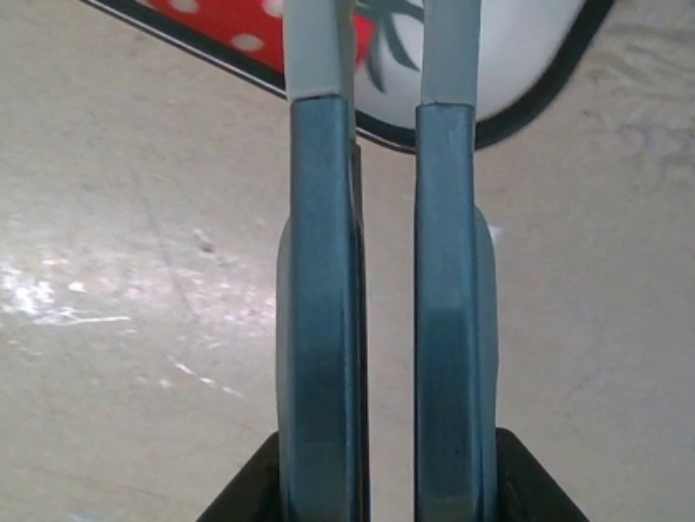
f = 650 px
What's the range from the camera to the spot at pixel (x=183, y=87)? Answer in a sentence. The z-distance from the camera to the spot at pixel (x=183, y=87) is 20.7 cm.
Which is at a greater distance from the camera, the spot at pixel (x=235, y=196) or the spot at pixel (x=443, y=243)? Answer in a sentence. Of the spot at pixel (x=235, y=196) and the spot at pixel (x=443, y=243), the one sitting further away is the spot at pixel (x=235, y=196).
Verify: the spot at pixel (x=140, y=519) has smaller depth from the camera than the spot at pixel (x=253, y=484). no
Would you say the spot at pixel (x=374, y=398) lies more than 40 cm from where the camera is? no
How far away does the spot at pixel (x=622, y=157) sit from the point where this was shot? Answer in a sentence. Along the camera's viewing axis, the spot at pixel (x=622, y=157) is 21.8 cm out.
